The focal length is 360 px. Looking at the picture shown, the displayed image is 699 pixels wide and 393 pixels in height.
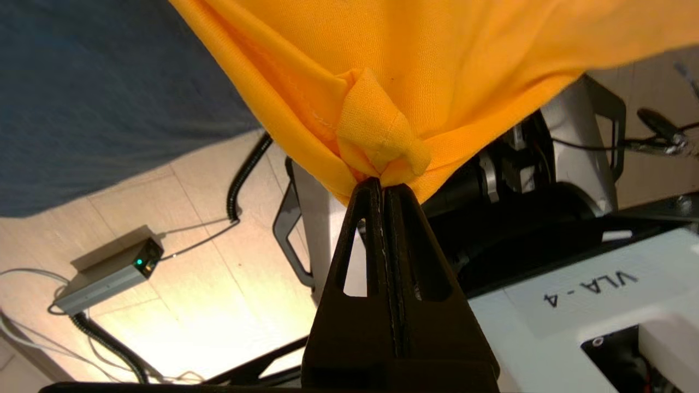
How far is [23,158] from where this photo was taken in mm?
171

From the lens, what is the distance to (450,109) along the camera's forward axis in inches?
5.87

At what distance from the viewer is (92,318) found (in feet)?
2.95

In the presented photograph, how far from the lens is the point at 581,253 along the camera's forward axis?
0.903 ft

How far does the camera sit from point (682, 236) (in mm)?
264

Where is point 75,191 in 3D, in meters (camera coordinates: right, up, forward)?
(-0.170, 0.007, 0.217)

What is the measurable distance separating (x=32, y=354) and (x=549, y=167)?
3.943ft

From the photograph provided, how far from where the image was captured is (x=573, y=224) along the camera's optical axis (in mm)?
309

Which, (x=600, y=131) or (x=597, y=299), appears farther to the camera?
(x=600, y=131)

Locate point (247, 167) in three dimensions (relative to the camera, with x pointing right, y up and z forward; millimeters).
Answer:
(-225, 76, 769)

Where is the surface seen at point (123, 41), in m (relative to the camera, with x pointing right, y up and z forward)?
(-0.090, 0.063, 0.138)

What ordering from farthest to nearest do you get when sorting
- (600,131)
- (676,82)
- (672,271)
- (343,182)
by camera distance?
(676,82), (600,131), (672,271), (343,182)

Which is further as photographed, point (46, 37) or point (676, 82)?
point (676, 82)

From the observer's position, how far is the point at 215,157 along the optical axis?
75.8cm

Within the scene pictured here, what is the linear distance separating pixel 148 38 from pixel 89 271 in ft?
2.86

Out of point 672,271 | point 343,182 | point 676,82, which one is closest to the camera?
point 343,182

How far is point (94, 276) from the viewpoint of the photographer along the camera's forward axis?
77.5 cm

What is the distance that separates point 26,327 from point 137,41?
1055 mm

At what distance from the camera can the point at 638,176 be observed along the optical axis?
908 mm

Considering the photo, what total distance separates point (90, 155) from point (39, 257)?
872mm

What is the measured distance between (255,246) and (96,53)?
773 millimetres

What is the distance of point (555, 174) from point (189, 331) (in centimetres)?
96.8

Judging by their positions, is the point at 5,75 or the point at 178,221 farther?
the point at 178,221
